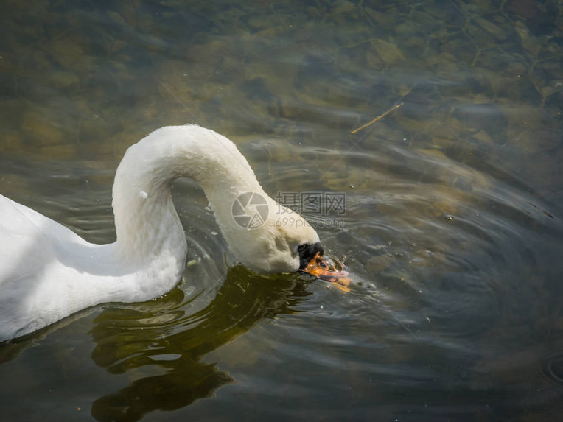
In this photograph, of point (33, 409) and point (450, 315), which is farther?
point (450, 315)

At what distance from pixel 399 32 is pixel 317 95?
5.27ft

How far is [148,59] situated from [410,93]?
2.89 meters

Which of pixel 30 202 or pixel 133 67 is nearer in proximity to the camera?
pixel 30 202

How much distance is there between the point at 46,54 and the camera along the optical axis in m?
6.72

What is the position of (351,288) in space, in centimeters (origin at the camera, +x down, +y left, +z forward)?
(56, -51, 445)

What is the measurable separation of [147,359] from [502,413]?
2168mm

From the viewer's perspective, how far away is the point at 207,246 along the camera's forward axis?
4.78 m

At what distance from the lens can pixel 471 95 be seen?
22.0 feet

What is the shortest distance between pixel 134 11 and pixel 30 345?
4.67 m

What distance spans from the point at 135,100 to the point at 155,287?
2807mm

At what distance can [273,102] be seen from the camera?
21.1 feet

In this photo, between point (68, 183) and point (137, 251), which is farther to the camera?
point (68, 183)

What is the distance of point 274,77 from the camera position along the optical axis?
6720 mm

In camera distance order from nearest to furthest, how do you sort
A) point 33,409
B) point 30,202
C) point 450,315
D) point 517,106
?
point 33,409, point 450,315, point 30,202, point 517,106

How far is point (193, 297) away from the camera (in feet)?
14.2

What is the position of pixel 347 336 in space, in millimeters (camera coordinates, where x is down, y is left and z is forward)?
(830, -435, 4054)

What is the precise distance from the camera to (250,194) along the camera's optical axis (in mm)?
3987

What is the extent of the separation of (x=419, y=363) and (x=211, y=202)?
171 centimetres

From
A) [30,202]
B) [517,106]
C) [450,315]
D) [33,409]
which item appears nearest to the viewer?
[33,409]

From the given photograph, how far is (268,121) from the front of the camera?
20.3 ft

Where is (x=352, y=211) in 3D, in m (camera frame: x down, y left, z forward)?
(0.00, -0.61, 5.25)

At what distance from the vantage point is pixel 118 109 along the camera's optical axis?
6153 mm
